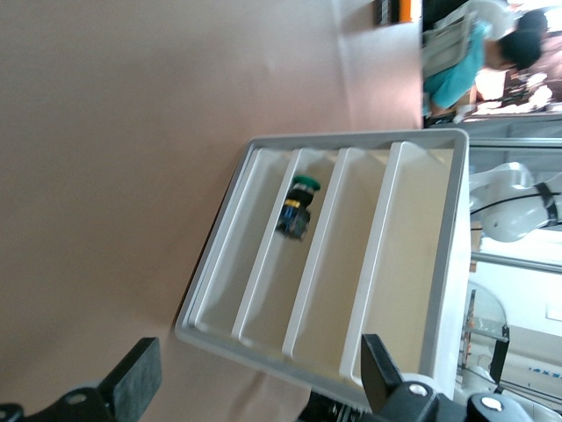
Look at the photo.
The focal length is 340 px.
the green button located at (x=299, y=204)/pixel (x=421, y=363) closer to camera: pixel (x=421, y=363)
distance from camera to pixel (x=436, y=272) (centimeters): 30.5
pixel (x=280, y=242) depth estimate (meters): 0.429
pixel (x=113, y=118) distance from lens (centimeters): 32.6
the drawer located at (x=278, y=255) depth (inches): 16.6
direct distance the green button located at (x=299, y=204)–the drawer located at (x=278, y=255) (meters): 0.068
